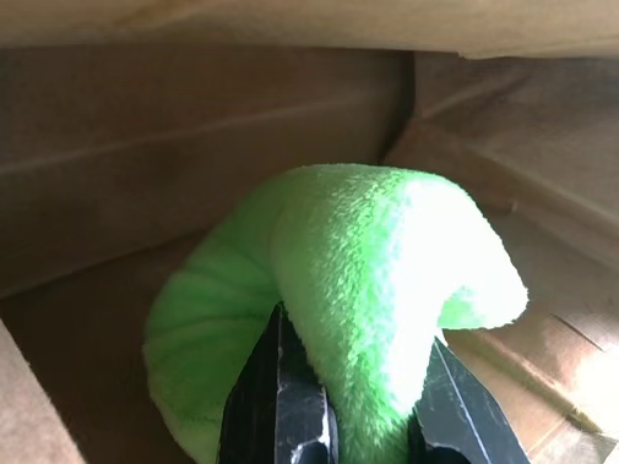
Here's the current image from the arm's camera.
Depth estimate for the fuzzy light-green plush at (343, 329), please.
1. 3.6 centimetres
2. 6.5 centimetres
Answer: 2
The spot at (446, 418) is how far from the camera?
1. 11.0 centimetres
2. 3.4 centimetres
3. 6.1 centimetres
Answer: 3
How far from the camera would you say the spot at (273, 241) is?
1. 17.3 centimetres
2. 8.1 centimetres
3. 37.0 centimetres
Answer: 2
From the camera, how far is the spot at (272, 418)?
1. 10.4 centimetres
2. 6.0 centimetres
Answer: 2
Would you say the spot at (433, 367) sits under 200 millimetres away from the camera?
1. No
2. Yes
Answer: 2
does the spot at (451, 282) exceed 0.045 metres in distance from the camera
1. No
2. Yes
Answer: 2
